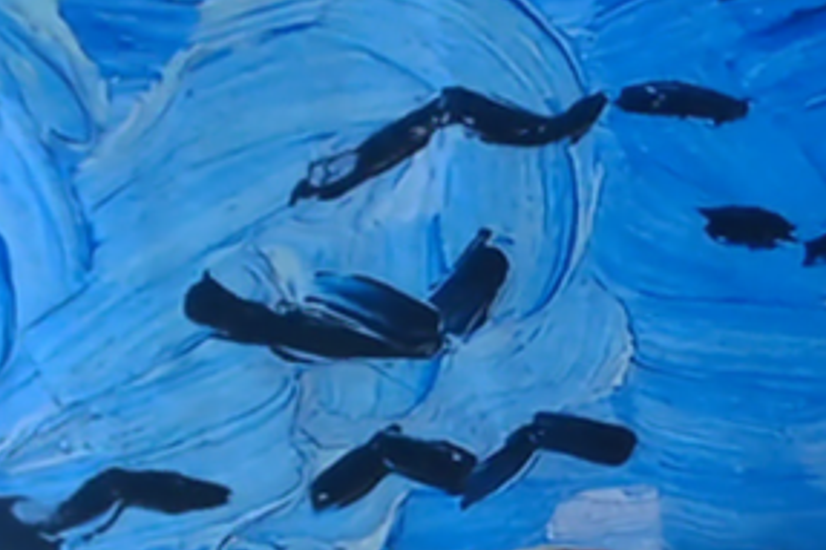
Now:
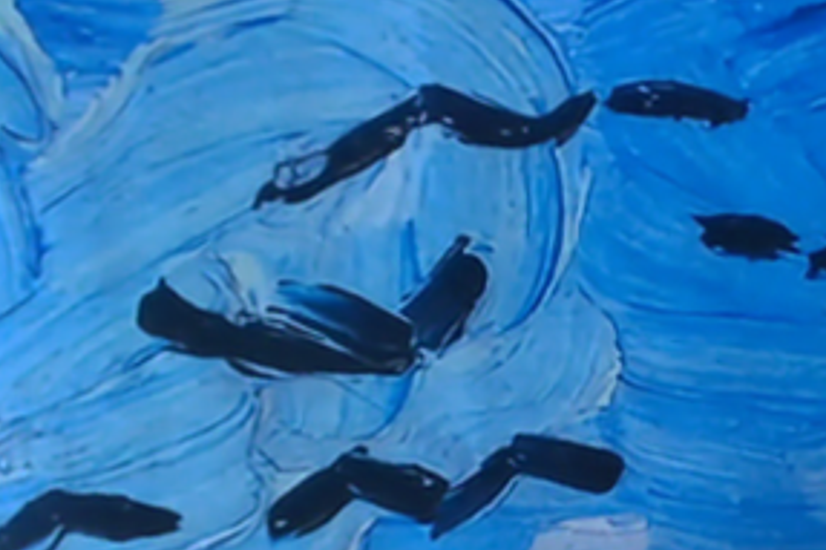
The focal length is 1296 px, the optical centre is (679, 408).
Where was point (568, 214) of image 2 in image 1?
[582, 208]
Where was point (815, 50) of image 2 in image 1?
[811, 52]
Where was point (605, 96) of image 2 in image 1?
[615, 96]
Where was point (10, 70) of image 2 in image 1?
[56, 75]
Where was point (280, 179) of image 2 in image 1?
[314, 177]
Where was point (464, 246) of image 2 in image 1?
[486, 238]
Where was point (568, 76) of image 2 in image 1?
[580, 78]
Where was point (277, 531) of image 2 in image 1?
[320, 503]
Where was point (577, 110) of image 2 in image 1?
[589, 110]
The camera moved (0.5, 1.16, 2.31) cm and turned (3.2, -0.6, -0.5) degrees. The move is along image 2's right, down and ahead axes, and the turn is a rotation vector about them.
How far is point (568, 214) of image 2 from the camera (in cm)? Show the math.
Match in image 1: (582, 208)
Lens distortion: small
With the camera's turn undone = (582, 208) rotated by (-3.2, 0.6, 0.5) degrees = (598, 281)
Shift in y = 281 - 214 = 67 px
Pixels from centre = 281 - 408 = -127 px
Depth = (focal length × move down - pixels from centre × move ahead) / shift = (1296 × 1.16 - (-127) × 2.31) / 67 = (1503.36 - (-293.37)) / 67 = 1796.73 / 67 = 26.8 cm
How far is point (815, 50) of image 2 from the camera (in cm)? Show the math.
Match in image 1: (811, 52)
Lens distortion: small
With the camera's turn undone = (811, 52) rotated by (-3.2, 0.6, 0.5) degrees = (826, 130)
Shift in y = 130 - 50 = 80 px
Pixels from centre = 130 - 408 = -278 px
Depth = (focal length × move down - pixels from centre × move ahead) / shift = (1296 × 1.16 - (-278) × 2.31) / 80 = (1503.36 - (-642.18)) / 80 = 2145.54 / 80 = 26.8 cm
